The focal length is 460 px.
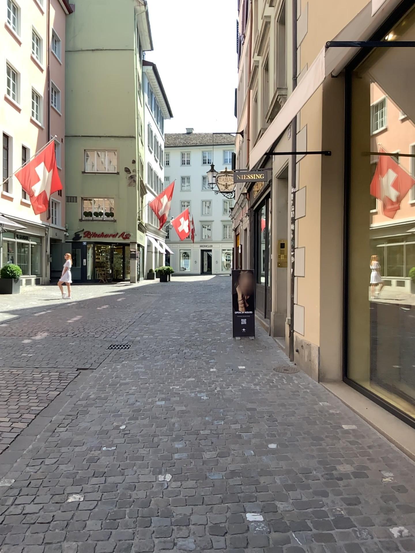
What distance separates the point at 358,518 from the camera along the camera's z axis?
244cm

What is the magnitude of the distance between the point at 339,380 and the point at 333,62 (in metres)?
3.24

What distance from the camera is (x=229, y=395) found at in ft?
15.1

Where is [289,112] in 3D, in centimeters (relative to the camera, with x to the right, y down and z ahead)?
(57, -115, 326)

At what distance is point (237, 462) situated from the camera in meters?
3.12

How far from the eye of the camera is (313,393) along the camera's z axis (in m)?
4.59

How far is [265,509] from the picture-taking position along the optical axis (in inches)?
99.6

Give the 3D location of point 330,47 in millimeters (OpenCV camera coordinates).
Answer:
(692, -1287, 2613)

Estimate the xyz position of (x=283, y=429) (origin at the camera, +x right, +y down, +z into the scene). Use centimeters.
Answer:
(60, 124, 369)

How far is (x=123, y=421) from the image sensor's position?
3.95 m

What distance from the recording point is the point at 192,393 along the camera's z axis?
15.4 feet

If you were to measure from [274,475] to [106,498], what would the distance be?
1.04 metres

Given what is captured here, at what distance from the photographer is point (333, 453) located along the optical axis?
10.6 feet

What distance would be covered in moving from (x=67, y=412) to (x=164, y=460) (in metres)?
1.39

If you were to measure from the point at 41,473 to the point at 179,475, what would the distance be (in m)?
0.91

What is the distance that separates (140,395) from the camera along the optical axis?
4.64 meters
